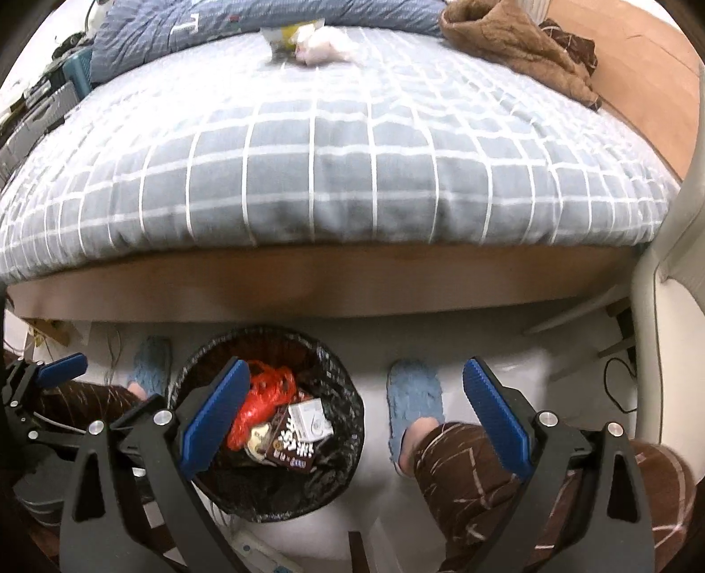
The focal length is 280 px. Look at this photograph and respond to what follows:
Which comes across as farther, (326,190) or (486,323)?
(486,323)

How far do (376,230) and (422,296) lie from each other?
172 mm

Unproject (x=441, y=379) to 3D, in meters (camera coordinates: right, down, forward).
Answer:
(0.205, 0.215, 0.590)

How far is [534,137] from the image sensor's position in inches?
8.33

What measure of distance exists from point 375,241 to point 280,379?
13.72 inches

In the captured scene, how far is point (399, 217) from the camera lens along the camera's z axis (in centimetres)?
20.3

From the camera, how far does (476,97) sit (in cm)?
26.1

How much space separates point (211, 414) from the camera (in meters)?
0.075

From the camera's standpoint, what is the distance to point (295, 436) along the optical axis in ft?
1.432

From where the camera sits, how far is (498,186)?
0.194 meters

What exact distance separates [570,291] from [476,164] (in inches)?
15.32

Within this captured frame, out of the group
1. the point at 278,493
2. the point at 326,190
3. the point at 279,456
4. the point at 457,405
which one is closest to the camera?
the point at 326,190

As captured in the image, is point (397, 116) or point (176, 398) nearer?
point (397, 116)

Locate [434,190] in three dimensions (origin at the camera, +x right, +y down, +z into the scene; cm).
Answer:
(6.2, -7.3, 19.4)

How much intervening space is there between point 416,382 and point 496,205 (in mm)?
432

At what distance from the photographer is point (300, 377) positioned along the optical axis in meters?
0.447

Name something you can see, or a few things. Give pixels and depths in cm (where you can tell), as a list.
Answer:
- crumpled pale pink tissue (327, 49)
- grey checked bedcover (334, 173): 18.6 cm
- pale floor (375, 352): 62.1 cm
- blue slipper (414, 397): 51.6 cm
- black bag (344, 423): 32.7 cm
- brown garment (517, 54)

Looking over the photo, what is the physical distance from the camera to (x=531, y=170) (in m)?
0.196
